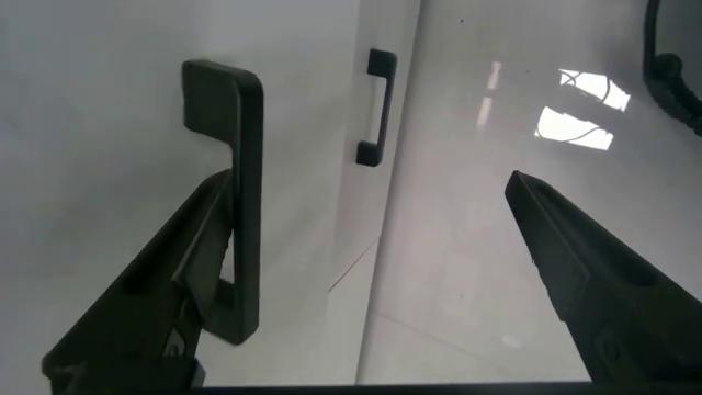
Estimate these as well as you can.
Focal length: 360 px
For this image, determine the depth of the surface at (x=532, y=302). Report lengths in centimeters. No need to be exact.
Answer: roughly 52 cm
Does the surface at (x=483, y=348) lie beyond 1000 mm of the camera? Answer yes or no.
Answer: no
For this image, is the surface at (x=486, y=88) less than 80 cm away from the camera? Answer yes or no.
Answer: yes
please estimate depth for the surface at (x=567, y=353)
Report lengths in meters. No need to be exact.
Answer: roughly 0.52 m
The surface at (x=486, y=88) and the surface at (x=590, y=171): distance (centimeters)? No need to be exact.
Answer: roughly 17 cm
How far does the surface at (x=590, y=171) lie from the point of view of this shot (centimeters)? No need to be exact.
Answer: roughly 44 cm
